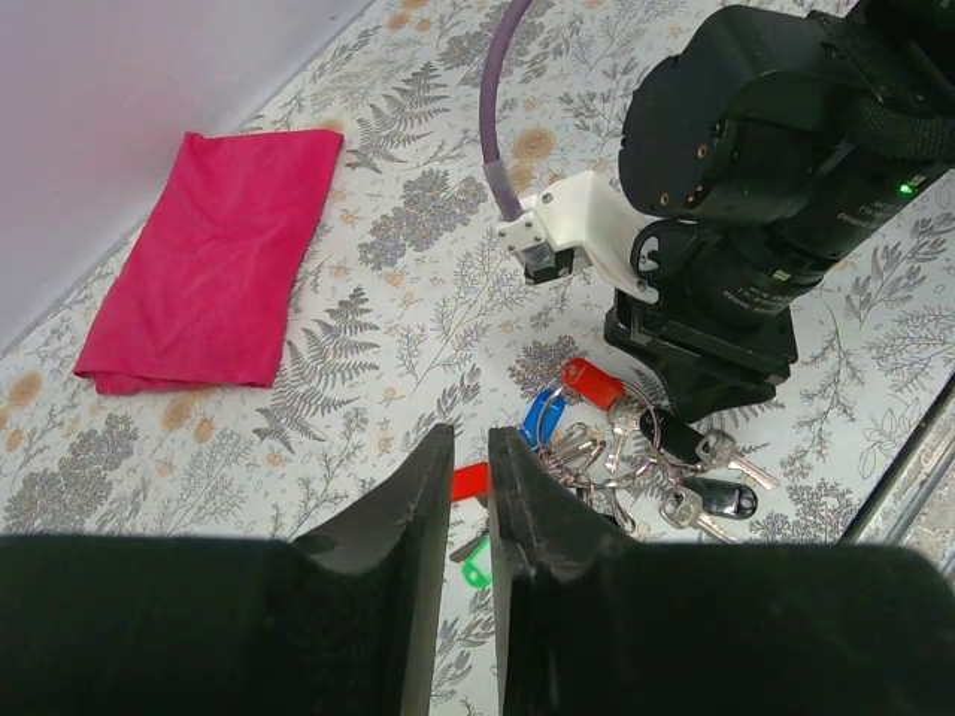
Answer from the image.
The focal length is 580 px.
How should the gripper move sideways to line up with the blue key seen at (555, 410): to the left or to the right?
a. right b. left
a.
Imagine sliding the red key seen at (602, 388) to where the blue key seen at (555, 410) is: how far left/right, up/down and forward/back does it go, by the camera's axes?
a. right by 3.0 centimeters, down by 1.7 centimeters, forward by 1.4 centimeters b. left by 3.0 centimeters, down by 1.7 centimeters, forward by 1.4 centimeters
b.
